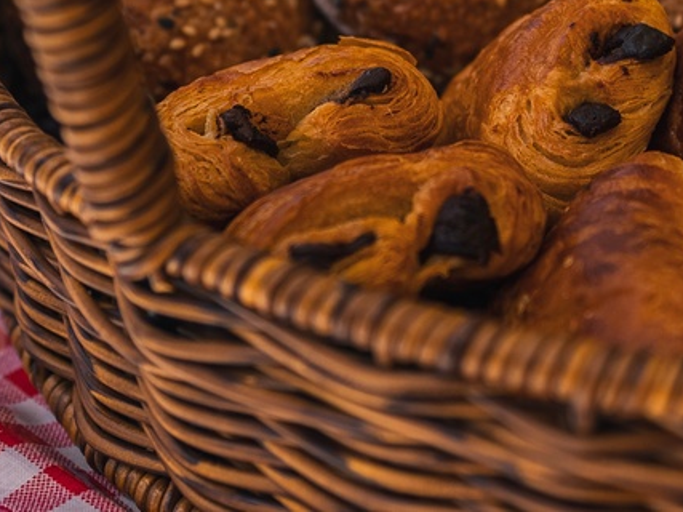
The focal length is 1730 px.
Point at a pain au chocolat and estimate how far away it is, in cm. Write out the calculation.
Pixel: (295, 120)
Opposite edges: (173, 152), (429, 82)
Apparent size = √((429 − 173)² + (152 − 82)²) = 265 px
Real size ≈ 7.2 cm
Depth = focal length × real size ÷ apparent size = 1730 × 7.2 ÷ 265 = 47.0 cm
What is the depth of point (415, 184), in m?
0.433
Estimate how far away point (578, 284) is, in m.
0.422
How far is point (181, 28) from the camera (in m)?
0.559
